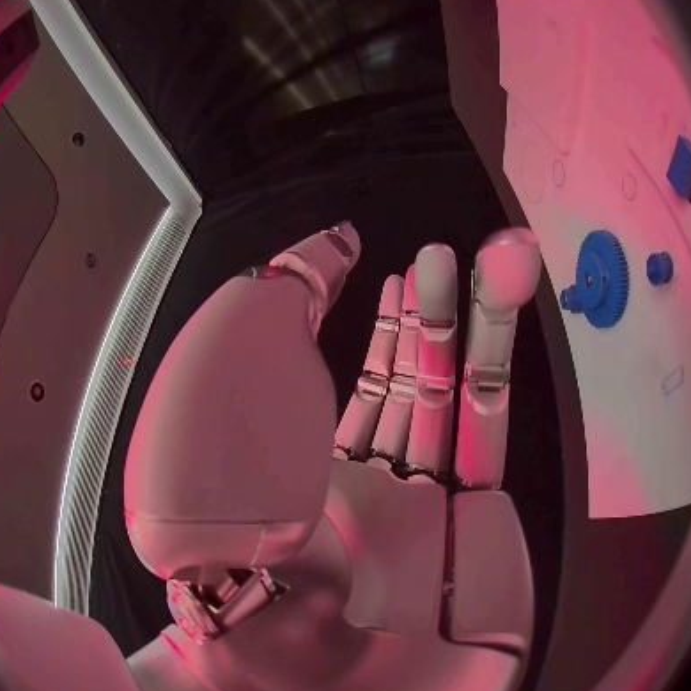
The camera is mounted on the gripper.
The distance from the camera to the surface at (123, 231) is 98.3 cm.
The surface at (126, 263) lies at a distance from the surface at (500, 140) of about 174.3 cm.
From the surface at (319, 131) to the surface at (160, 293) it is 126.0 cm.
